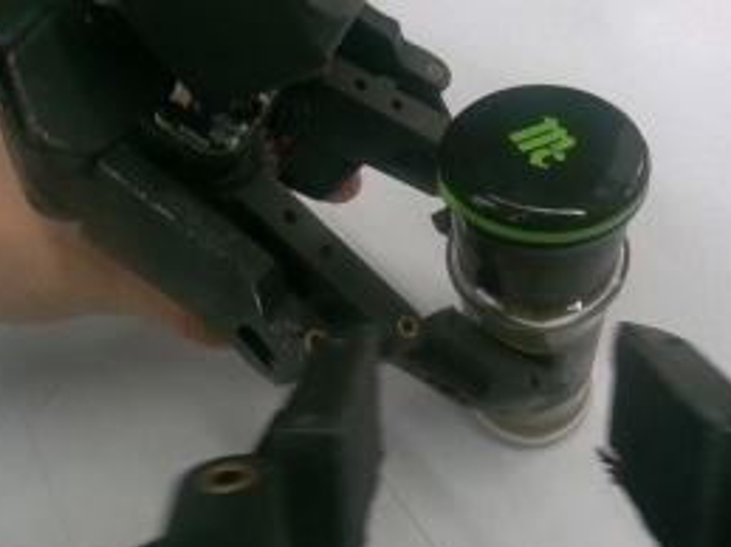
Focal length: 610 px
1. Would the black lid seen at (546, 159) make it through a 1.7cm-wide passage? Answer in JSON.
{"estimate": false}
2. Looking at this photo, what's the depth of the black lid seen at (546, 159)? Answer in centimeters. Answer in JSON.
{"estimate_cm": 11.3}
